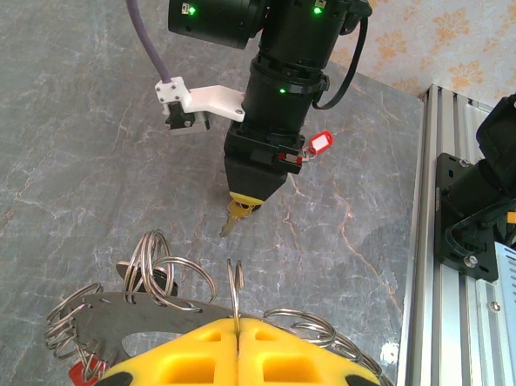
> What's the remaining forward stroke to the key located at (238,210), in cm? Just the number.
24.3
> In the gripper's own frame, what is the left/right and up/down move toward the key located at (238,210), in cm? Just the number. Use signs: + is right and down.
(0.1, 8.1)
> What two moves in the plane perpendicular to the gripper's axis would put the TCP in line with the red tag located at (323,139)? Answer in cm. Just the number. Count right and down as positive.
(11.3, 4.3)
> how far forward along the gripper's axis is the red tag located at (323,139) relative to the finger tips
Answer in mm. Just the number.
384
